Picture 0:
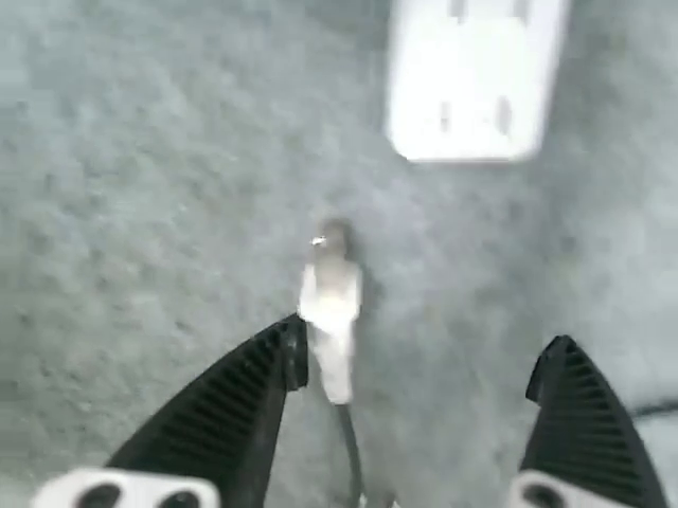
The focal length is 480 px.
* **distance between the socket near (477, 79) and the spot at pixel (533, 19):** 1.5 cm
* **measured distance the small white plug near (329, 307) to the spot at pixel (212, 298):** 4.0 cm
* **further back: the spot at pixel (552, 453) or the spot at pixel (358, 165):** the spot at pixel (358, 165)
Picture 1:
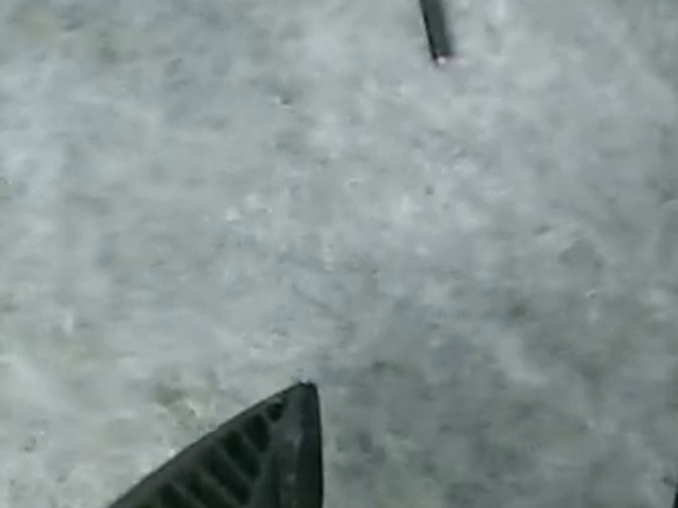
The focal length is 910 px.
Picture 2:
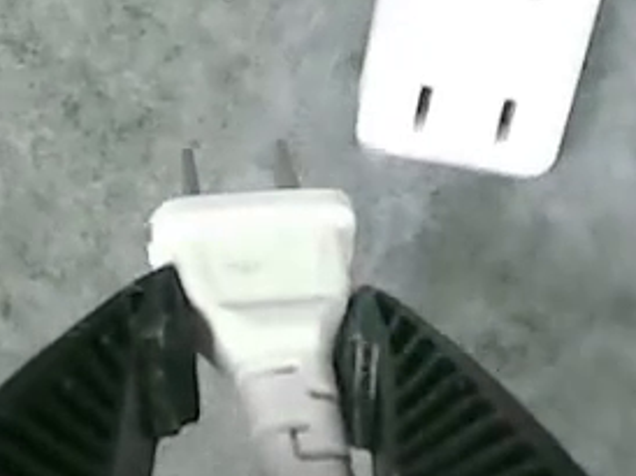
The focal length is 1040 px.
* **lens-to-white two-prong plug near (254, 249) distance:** 12.7 cm
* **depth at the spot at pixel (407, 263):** 18.8 cm
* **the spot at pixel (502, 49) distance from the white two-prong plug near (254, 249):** 4.7 cm
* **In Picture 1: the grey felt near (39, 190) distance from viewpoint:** 14.6 cm
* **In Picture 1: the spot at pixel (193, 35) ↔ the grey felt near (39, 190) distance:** 3.5 cm
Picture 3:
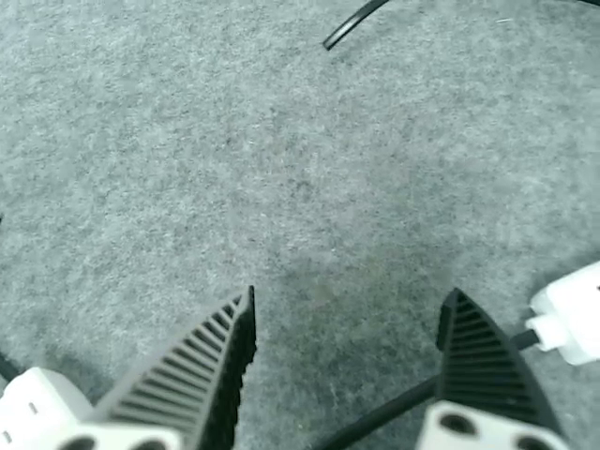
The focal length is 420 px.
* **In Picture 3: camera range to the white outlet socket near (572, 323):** 14.5 cm
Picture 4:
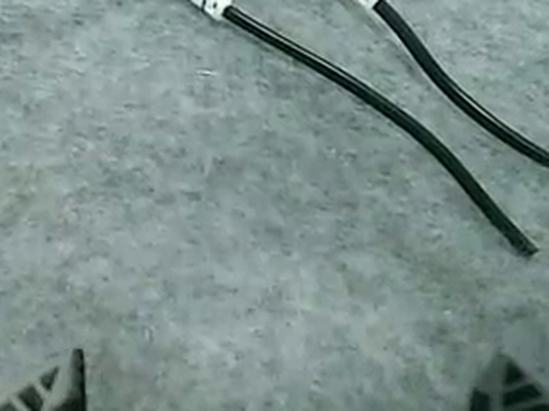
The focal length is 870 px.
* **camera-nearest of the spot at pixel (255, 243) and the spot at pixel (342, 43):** the spot at pixel (255, 243)
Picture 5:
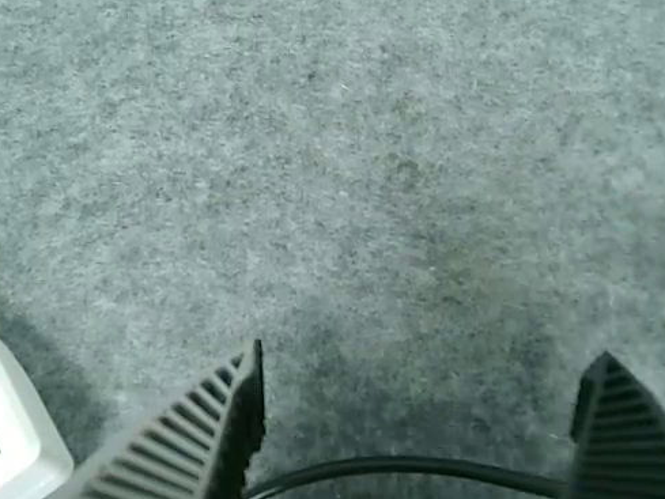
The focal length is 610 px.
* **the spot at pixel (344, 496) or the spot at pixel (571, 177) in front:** the spot at pixel (344, 496)
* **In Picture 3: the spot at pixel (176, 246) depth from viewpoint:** 19.8 cm
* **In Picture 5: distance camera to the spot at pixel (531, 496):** 16.3 cm
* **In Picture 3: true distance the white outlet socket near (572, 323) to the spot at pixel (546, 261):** 3.5 cm
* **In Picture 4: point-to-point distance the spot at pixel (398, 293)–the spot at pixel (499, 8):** 17.7 cm
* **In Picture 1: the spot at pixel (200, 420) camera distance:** 14.3 cm
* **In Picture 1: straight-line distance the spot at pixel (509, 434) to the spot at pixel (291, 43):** 7.3 cm
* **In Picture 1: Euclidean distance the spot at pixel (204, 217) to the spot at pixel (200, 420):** 3.2 cm
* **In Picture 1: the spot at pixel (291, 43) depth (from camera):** 15.1 cm
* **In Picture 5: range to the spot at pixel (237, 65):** 22.1 cm
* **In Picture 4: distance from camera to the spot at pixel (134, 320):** 21.5 cm
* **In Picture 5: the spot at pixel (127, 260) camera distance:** 18.6 cm
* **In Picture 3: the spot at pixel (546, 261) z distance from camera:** 17.3 cm
